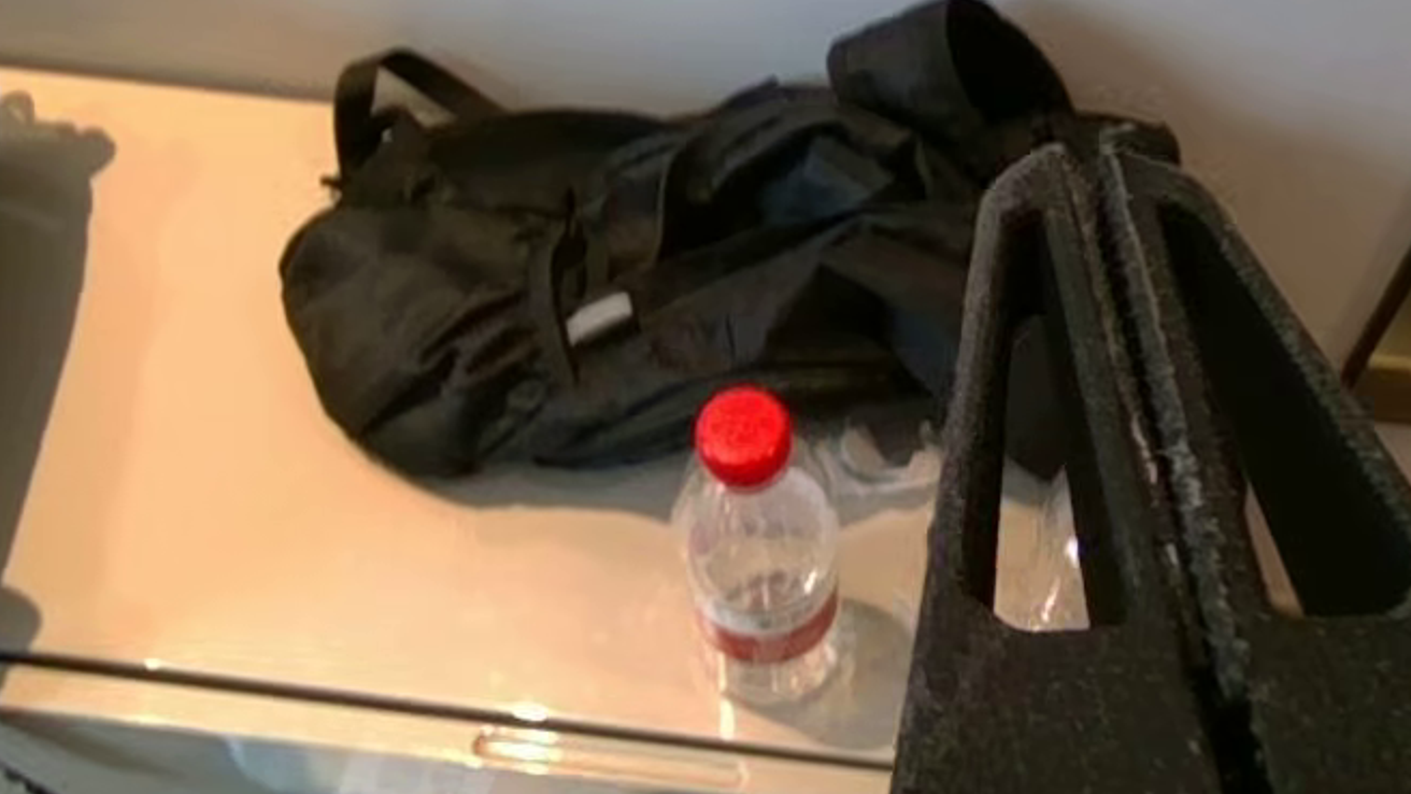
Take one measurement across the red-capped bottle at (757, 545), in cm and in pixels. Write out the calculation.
Real size ~ 6.2 cm
Edges: (686, 563), (838, 526)
Size in pixels = sqrt((838 - 686)**2 + (563 - 526)**2) = 156 px
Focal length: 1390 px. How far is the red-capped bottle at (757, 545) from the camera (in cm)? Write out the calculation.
Distance from the camera = focal length * real size / size in pixels = 1390 * 6.2 / 156 = 55.2 cm
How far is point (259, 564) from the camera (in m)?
0.705
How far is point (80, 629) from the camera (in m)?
0.683
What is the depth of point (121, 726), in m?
0.664
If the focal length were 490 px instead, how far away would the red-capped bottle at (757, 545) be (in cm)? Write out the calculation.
Distance from the camera = focal length * real size / size in pixels = 490 * 6.2 / 156 = 19.5 cm
